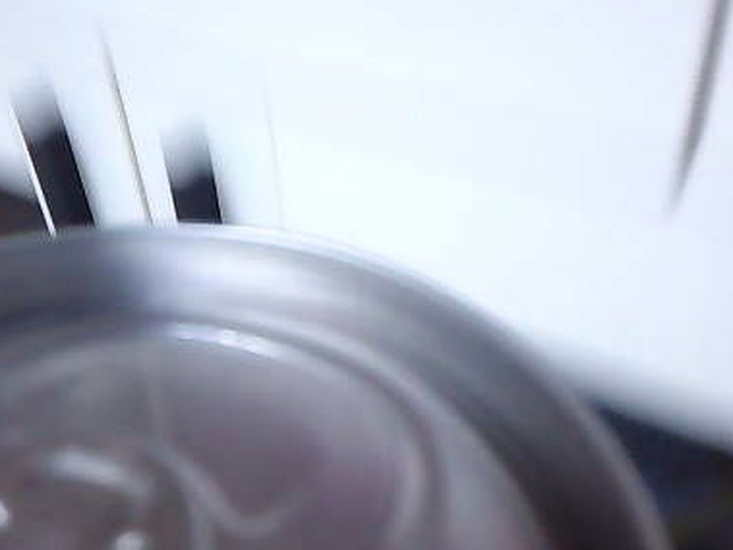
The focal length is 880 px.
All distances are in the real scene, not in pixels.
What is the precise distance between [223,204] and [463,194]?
0.336ft

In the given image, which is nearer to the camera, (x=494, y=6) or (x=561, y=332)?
(x=494, y=6)

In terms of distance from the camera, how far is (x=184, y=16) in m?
0.282

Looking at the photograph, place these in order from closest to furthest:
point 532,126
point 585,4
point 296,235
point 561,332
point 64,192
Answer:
point 585,4 → point 532,126 → point 561,332 → point 296,235 → point 64,192

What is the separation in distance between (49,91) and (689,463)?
269mm

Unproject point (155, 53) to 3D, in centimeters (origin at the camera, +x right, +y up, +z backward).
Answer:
(-7.2, 7.5, -29.9)

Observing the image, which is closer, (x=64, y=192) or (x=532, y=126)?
(x=532, y=126)

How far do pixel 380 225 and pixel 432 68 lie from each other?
0.062 m

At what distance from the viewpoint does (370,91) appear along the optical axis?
0.853 feet

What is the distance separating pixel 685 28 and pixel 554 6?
31mm

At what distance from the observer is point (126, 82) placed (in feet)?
1.036

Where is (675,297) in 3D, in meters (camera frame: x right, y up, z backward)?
(0.084, -0.006, -0.246)

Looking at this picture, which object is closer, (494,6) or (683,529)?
(494,6)

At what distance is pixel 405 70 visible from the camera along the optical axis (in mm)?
249

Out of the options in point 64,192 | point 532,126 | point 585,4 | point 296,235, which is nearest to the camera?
point 585,4

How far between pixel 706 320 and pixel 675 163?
0.048m

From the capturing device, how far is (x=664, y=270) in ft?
0.796

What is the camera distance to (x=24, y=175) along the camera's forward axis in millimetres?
392

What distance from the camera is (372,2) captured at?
0.242 metres

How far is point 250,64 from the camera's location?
0.279 meters

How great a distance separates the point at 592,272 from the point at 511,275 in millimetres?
26

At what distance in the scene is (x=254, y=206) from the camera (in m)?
0.318

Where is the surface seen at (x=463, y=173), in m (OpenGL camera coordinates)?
(0.028, 0.030, -0.259)
